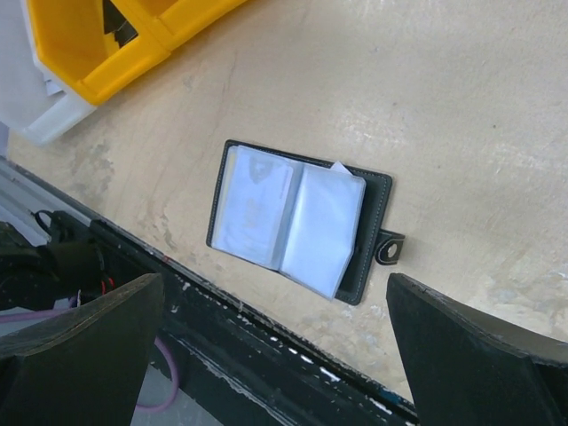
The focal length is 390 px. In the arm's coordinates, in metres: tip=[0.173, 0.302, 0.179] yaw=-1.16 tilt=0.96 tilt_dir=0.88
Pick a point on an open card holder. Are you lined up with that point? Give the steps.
Open card holder: pixel (297, 221)
Going straight down, the gripper lands at: (393, 254)
Error right in the image ≈ -0.076 m
Error up in the image ≈ 0.023 m
Image right, in the arm's axes = (cos(yaw), sin(yaw)) = (cos(-1.16), sin(-1.16)) = (0.399, -0.917)
Image up, in the arm's axes = (-sin(yaw), cos(yaw)) = (0.917, 0.399)
Move = error right × image right + error up × image up = -0.076 × (0.399, -0.917) + 0.023 × (0.917, 0.399) = (-0.009, 0.079) m
Target = tip + move = (0.173, 0.302) + (-0.009, 0.079) = (0.164, 0.381) m
Distance to move = √((-0.009)² + 0.079²) = 0.080 m
Lined up (within 0.02 m)? 0.080 ≥ 0.02, so no
